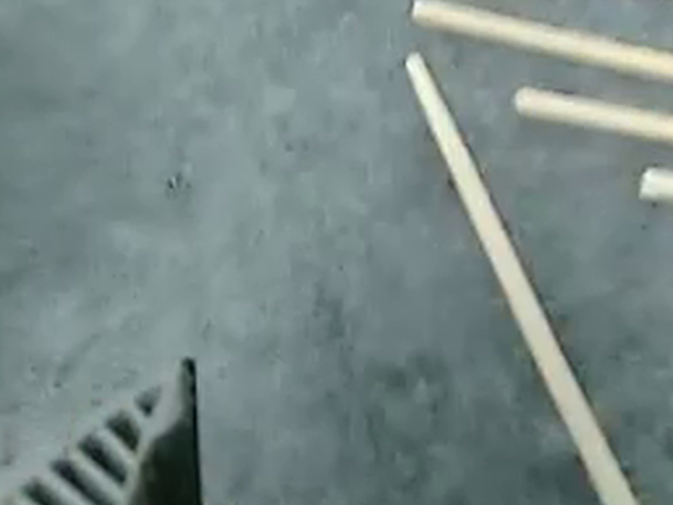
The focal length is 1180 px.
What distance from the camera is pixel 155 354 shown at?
24.0 cm

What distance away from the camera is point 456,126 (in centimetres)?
26.4

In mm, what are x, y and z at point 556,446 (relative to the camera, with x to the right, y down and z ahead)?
(43, 38, 233)

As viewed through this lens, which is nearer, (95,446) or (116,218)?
(95,446)

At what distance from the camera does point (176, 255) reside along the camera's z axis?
0.250 m

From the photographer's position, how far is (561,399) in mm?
233

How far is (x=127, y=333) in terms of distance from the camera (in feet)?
0.795

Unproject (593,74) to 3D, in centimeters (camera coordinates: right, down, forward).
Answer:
(5.9, -4.1, 27.1)

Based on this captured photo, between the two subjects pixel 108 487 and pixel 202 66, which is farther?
pixel 202 66

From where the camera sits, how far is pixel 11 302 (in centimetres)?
24.5

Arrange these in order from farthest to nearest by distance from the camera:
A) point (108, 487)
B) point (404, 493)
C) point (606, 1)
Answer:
point (606, 1) → point (404, 493) → point (108, 487)

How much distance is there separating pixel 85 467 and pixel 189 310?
136mm

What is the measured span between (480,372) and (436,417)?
0.013 m

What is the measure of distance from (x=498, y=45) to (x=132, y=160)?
0.089 metres

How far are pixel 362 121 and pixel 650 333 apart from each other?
0.077 meters

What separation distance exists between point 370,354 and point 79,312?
61mm

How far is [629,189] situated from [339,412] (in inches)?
3.18

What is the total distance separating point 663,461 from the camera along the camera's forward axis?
9.13 inches

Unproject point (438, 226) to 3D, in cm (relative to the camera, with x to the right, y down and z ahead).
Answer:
(2.2, -0.6, 25.4)

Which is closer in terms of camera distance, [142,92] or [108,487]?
[108,487]

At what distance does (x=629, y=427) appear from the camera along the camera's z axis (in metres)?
0.235

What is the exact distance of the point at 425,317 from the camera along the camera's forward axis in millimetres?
244

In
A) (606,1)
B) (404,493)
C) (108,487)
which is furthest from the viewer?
(606,1)
